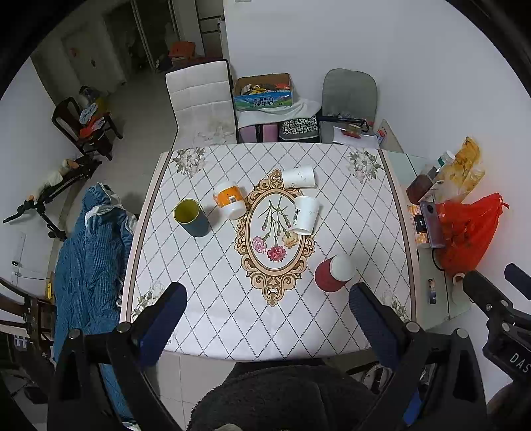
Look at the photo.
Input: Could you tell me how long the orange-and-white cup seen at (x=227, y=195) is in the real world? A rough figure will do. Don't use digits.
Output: four inches
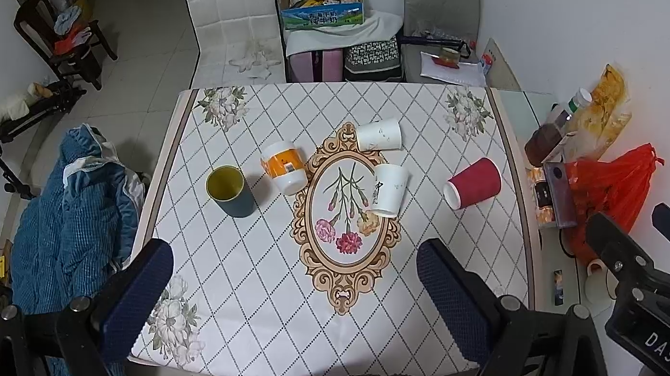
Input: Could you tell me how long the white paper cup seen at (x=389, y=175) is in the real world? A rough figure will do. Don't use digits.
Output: four inches
